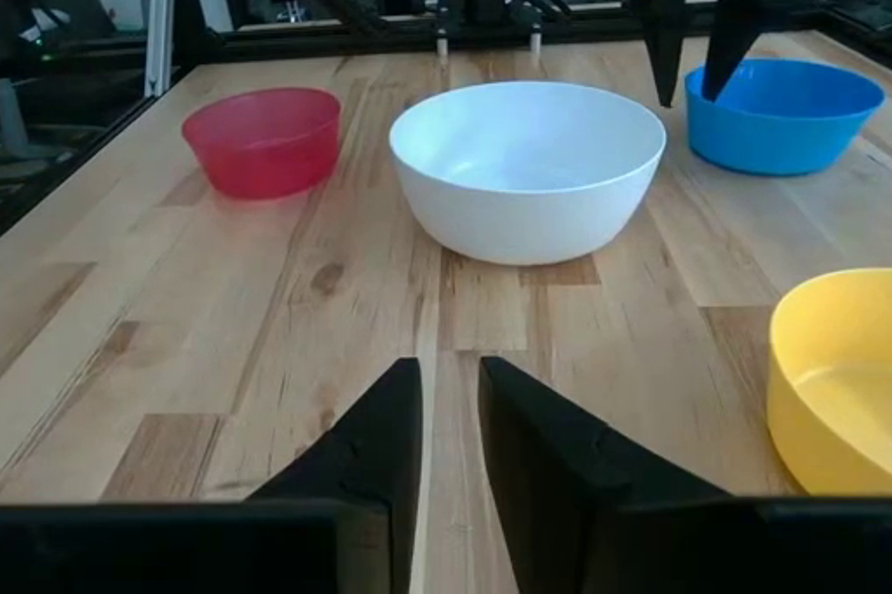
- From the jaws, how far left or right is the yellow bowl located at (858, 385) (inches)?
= 7.4 to the right
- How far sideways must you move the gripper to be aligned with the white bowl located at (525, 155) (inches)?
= 3.2 to the right
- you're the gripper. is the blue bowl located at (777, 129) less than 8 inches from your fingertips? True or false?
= False.
